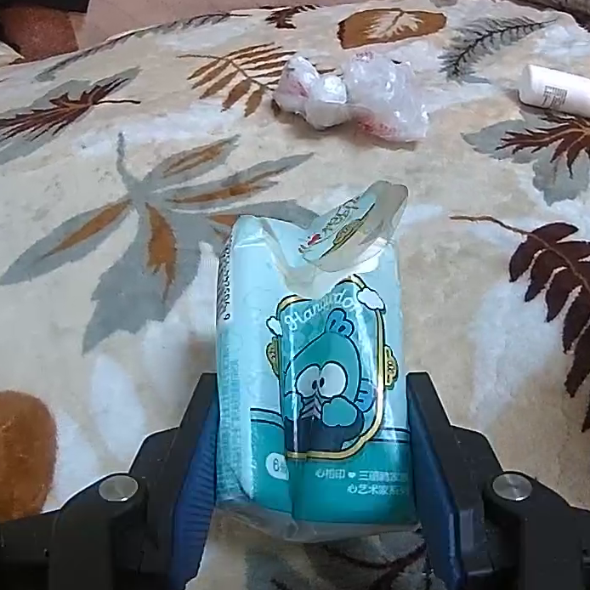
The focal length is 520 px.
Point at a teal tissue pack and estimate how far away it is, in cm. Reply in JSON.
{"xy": [311, 459], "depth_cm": 9.9}
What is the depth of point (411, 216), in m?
0.245
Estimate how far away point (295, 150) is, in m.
0.294
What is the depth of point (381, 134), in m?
0.302
